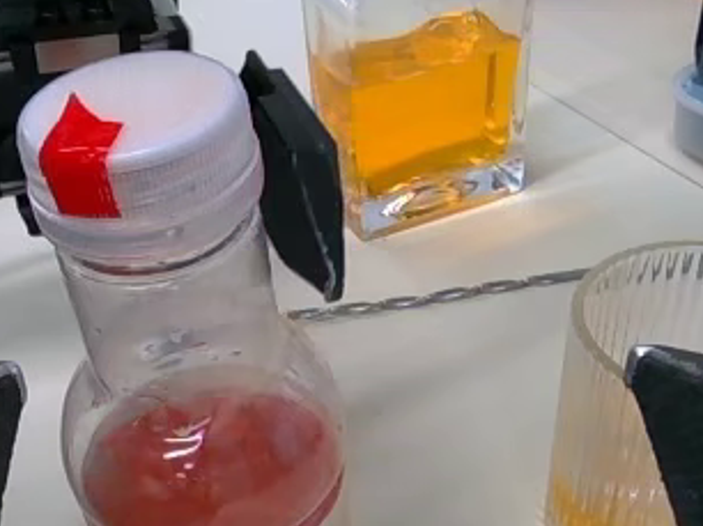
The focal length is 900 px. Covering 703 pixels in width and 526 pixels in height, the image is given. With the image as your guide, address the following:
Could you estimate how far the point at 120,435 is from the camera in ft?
0.54

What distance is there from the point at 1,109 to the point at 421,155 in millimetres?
253

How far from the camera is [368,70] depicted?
0.39m

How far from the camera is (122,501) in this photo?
168mm

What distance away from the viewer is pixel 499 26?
1.332 feet

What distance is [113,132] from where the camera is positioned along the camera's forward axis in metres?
0.13

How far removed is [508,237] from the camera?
1.421ft

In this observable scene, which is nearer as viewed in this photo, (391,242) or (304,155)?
(304,155)

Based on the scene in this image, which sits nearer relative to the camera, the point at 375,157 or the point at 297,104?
the point at 297,104

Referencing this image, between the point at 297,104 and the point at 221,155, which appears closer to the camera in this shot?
the point at 221,155

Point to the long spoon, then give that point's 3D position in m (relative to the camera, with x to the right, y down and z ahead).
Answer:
(462, 297), at (0.047, 0.015, 0.400)

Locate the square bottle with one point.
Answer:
(419, 83)

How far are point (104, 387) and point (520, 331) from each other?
0.807ft

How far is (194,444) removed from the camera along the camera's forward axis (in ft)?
0.54

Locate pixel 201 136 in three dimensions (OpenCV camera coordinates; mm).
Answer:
(-22, -18, 129)

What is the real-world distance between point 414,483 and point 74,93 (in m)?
0.22

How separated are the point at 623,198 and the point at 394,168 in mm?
119

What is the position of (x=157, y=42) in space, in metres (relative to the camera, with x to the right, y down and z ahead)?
(-0.044, -0.050, 0.205)

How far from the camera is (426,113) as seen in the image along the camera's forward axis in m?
0.41
